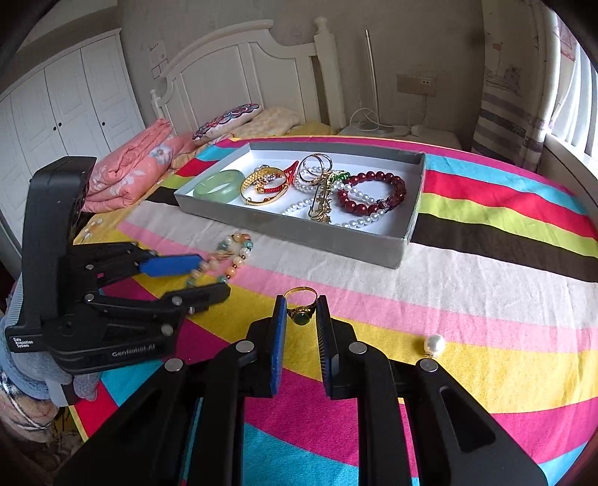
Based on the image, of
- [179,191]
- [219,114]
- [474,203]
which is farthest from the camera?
[219,114]

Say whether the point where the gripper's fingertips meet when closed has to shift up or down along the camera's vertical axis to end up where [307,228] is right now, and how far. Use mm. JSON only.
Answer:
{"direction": "up", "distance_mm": 51}

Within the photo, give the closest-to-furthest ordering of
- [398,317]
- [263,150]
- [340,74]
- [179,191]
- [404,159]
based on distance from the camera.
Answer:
[398,317]
[404,159]
[179,191]
[263,150]
[340,74]

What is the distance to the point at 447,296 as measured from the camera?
14.0cm

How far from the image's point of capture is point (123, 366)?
83mm

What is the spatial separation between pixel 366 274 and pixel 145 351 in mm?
156

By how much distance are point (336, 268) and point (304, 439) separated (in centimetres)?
12.5

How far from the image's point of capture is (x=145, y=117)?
5.258ft

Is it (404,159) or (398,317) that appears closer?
(398,317)

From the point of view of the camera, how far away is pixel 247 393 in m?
0.064

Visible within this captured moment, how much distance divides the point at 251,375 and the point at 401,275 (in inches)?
5.27

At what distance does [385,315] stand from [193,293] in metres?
0.135

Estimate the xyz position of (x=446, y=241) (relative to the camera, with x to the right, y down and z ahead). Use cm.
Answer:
(13.0, -0.5, 17.6)

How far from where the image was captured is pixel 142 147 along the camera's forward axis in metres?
0.884

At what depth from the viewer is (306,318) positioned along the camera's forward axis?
0.127 metres

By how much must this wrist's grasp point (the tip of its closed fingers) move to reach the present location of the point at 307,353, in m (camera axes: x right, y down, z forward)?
(0.003, 0.030, 0.005)

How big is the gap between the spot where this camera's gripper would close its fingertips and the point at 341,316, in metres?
0.034

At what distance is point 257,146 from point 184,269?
26.9 centimetres

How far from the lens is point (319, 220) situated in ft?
0.693

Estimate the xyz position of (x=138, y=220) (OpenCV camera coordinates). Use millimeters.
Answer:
(-280, -46, 325)

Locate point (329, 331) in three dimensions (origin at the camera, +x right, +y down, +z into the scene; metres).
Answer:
(0.012, 0.035, 0.091)

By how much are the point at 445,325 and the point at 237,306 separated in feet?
0.498

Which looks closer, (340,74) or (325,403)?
(325,403)

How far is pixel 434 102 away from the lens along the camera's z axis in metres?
0.731

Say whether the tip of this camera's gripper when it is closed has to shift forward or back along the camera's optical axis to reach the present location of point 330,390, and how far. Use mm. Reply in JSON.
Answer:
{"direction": "back", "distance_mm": 63}

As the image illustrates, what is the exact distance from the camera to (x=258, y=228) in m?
0.224

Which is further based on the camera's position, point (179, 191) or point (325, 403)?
point (179, 191)
